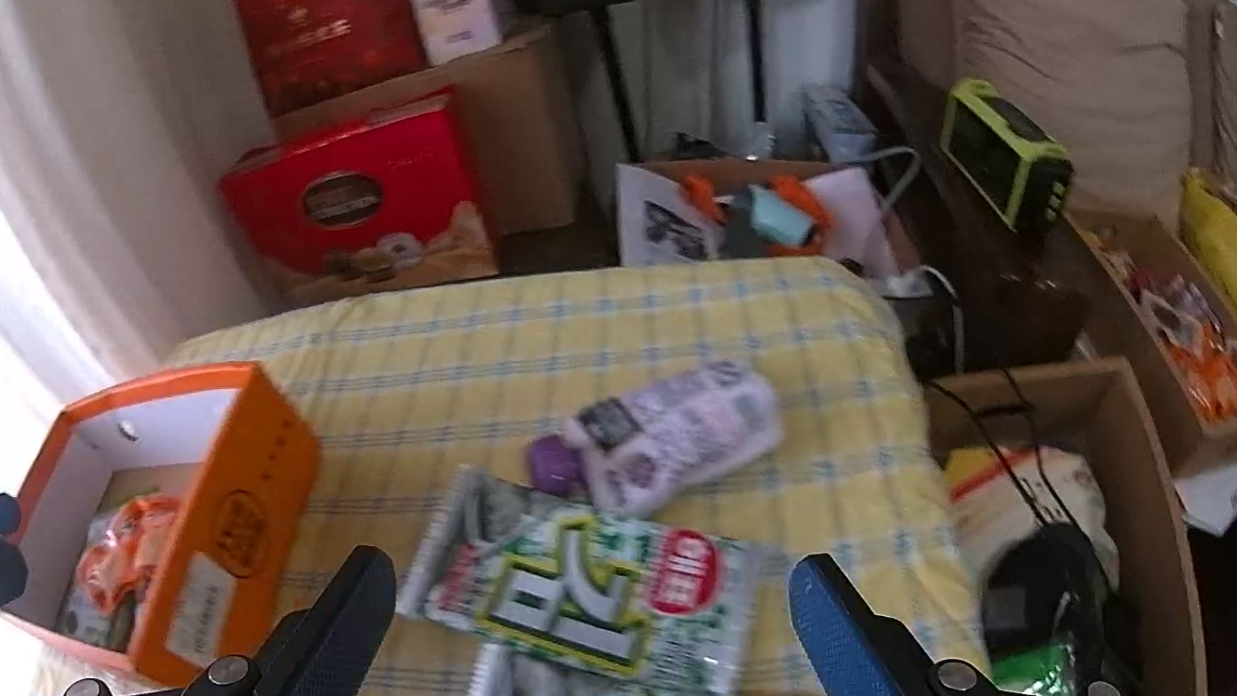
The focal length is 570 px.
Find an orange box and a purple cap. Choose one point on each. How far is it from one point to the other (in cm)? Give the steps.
Orange box: at (221, 429), depth ~ 23.6 cm
Purple cap: at (557, 471), depth ~ 25.7 cm
Gap across the image ~ 16.5 cm
Depth gap = 25.7 - 23.6 = 2.1 cm
Total distance = sqrt(gap across the image**2 + depth gap**2) = sqrt(16.5**2 + 2.1**2) = 16.6 cm
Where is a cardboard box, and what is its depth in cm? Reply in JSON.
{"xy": [521, 127], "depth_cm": 64.7}
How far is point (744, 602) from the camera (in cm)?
21.9
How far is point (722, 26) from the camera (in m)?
0.820
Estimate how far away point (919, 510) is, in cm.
23.3
